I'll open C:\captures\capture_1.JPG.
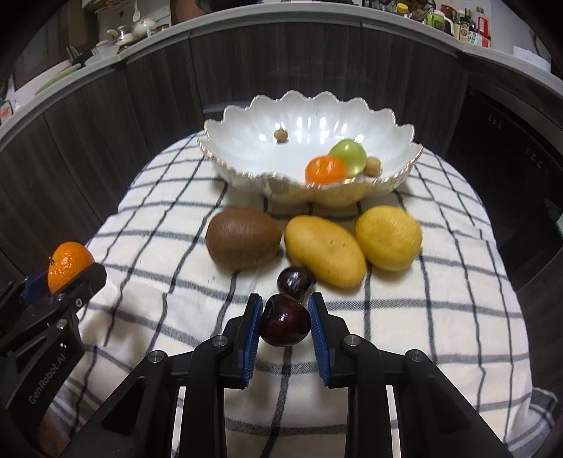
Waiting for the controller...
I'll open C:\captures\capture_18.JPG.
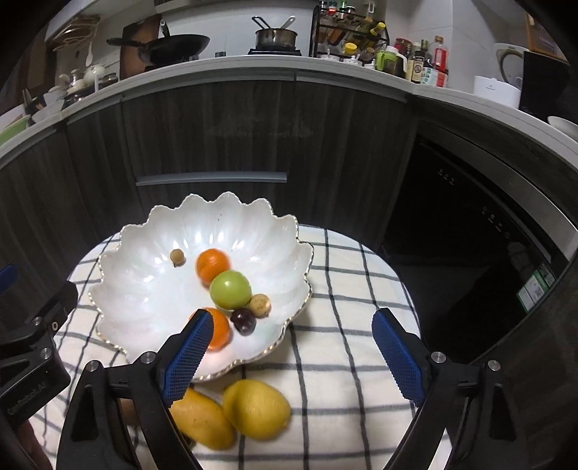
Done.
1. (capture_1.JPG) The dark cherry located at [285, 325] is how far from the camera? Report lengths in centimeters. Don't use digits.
Ten centimetres
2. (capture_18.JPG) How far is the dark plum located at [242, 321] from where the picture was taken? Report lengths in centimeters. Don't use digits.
Twenty-three centimetres
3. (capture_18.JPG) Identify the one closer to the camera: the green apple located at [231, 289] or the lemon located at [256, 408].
The lemon
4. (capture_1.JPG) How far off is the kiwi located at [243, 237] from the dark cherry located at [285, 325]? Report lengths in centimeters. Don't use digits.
Eight centimetres
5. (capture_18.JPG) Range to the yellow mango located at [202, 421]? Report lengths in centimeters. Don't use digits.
Fourteen centimetres
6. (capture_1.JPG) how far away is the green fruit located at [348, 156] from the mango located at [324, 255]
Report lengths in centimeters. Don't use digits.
Thirteen centimetres
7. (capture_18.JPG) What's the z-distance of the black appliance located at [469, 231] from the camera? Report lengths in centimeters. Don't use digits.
Thirty-nine centimetres
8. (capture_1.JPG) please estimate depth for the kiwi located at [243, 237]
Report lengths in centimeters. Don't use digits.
Sixteen centimetres
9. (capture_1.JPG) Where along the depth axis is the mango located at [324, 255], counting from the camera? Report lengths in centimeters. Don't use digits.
Sixteen centimetres
